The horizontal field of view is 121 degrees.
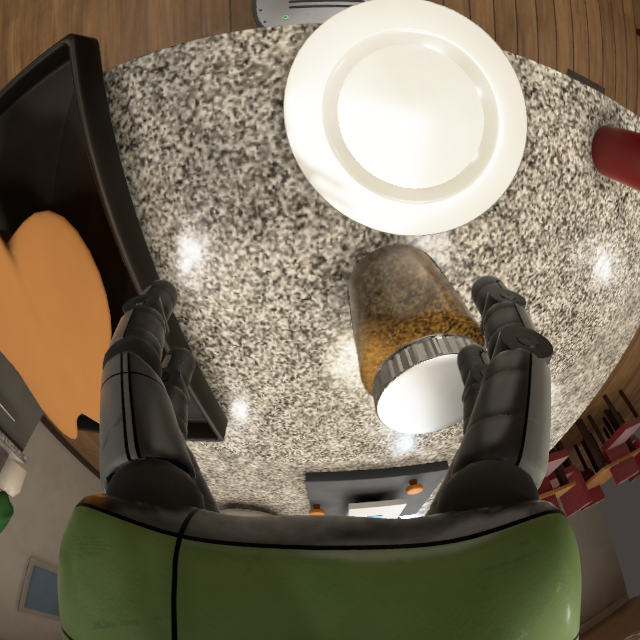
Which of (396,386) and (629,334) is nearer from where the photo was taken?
(396,386)

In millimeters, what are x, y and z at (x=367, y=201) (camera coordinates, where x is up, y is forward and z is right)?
(121, 293, 49)

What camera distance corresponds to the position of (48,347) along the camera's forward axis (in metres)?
0.26

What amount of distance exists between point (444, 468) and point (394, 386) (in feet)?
1.97

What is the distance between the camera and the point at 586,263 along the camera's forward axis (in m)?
0.34

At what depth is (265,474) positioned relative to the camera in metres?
0.69

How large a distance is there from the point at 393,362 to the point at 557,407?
668mm

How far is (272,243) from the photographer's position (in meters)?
0.34

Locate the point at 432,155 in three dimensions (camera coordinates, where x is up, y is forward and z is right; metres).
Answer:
(0.172, 0.270, 0.117)

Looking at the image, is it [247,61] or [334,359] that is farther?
[334,359]

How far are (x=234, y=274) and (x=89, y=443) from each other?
370.6cm

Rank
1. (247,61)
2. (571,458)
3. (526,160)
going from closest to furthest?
(247,61)
(526,160)
(571,458)

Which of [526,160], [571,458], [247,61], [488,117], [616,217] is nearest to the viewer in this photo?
[247,61]

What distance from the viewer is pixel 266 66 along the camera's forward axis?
0.719 ft

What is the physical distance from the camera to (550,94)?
21.1cm

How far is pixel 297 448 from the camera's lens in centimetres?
60.2

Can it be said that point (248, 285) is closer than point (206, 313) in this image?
Yes

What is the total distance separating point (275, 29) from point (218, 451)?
29.16 inches

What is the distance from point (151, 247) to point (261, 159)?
0.576 feet

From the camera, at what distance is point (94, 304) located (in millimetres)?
249

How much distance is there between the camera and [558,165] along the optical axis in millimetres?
263

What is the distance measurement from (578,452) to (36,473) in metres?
6.77

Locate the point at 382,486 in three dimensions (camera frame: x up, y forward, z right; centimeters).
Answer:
(-42.5, 68.4, 15.9)
